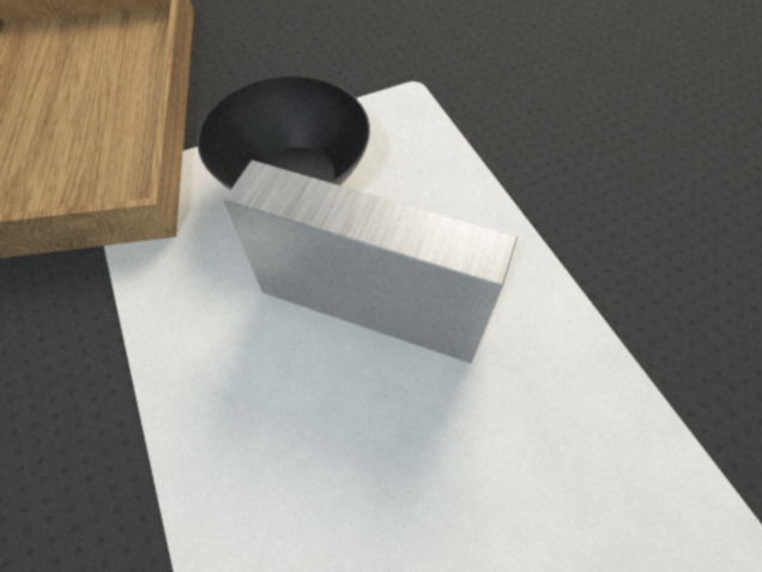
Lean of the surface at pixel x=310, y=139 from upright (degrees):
38
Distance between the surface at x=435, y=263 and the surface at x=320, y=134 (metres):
0.194
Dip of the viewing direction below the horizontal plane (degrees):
59
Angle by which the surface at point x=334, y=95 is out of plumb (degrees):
22
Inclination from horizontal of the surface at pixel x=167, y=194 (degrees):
90
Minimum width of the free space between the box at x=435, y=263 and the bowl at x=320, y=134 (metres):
0.011
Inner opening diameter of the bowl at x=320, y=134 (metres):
0.111
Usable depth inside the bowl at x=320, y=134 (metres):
0.043
